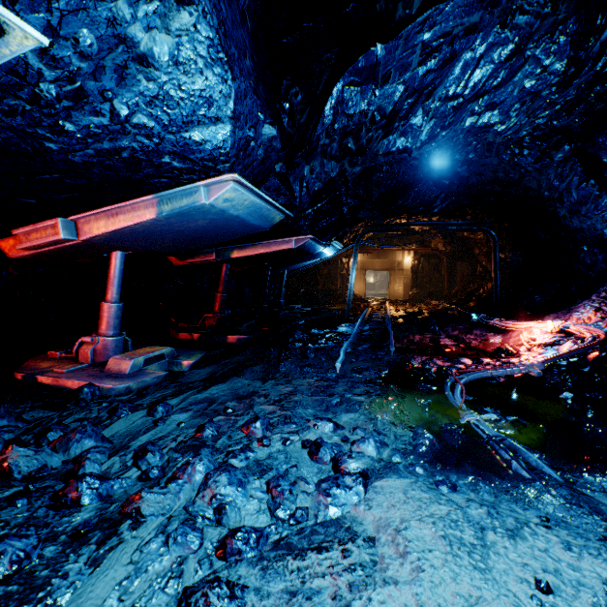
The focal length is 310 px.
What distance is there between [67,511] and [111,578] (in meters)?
0.57

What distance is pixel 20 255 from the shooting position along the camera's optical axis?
11.6 ft

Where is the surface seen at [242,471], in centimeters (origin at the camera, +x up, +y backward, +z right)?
(-116, -211, -42)

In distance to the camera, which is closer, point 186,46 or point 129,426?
point 186,46

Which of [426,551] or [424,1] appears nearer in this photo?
[426,551]

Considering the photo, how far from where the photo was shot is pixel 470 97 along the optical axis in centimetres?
377

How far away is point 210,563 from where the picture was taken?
1.47 meters

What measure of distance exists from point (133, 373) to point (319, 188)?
12.2 ft

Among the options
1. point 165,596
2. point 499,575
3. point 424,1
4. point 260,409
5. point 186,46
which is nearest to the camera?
point 165,596

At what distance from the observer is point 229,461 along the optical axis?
2211 mm

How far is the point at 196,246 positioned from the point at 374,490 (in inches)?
153

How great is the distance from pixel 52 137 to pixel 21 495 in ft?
7.29

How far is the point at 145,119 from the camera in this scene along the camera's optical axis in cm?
220

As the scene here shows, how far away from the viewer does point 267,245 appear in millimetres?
5840

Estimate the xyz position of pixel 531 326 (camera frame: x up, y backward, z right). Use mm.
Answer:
(-460, -6125, 4467)

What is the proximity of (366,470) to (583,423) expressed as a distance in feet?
8.26

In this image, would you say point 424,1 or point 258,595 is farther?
point 424,1

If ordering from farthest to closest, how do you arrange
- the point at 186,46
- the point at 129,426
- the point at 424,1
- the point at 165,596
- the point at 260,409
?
the point at 424,1, the point at 260,409, the point at 129,426, the point at 186,46, the point at 165,596

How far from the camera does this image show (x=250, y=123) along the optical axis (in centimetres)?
280

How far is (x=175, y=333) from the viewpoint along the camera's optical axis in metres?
6.57

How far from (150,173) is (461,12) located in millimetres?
3684

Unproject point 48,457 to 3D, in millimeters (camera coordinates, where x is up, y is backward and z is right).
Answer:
(-1063, -2113, -1758)

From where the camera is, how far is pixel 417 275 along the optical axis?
23013 millimetres
